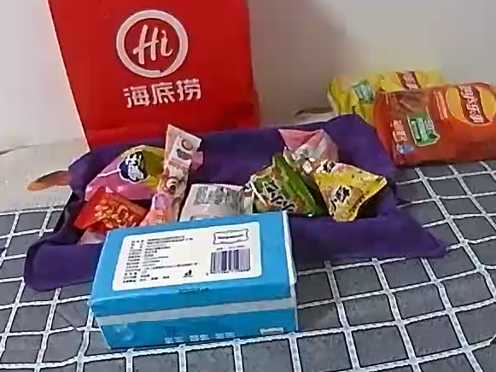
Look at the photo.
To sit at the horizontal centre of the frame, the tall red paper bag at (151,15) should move right.
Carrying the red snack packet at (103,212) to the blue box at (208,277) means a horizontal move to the right in the frame.
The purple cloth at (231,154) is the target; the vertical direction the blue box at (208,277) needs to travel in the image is up.
